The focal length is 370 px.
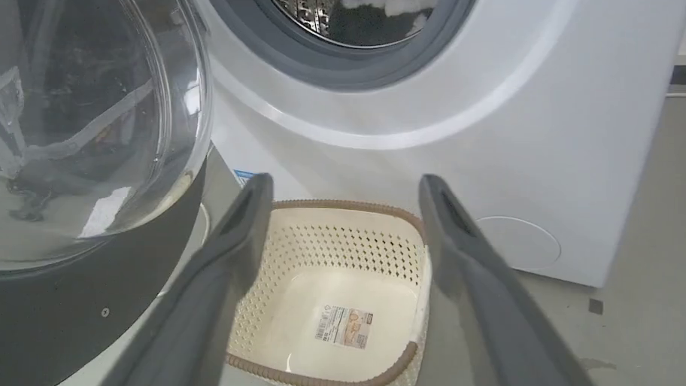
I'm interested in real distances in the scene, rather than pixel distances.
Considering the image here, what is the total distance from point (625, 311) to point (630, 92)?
1.104ft

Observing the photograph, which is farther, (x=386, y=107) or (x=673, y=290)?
(x=673, y=290)

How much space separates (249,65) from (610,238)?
1.601 ft

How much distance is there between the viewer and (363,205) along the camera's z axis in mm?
528

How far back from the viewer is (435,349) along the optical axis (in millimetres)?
521

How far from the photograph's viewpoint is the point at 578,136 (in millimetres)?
340

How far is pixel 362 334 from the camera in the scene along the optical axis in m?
0.551

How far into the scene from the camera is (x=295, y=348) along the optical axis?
566 millimetres

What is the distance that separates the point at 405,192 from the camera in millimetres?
514

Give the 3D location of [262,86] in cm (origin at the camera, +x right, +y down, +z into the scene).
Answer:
(-11.6, -15.1, 51.1)

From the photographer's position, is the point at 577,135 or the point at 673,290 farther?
the point at 673,290

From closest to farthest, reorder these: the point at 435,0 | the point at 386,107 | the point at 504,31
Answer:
the point at 504,31 → the point at 386,107 → the point at 435,0

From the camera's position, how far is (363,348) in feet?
1.761

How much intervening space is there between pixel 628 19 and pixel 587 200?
19.5 cm

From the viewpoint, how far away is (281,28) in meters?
0.490

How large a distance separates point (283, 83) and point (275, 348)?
392mm

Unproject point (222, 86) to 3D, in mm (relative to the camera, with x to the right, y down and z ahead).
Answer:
(-179, -156, 529)

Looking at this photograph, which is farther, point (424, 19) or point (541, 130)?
point (424, 19)

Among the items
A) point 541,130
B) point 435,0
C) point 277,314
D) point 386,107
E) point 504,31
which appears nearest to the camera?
point 504,31

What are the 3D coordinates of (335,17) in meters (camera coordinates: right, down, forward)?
(-0.011, -0.265, 0.538)

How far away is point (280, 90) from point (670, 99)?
763 millimetres

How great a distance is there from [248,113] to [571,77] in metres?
0.412

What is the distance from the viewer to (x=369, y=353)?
1.739 ft
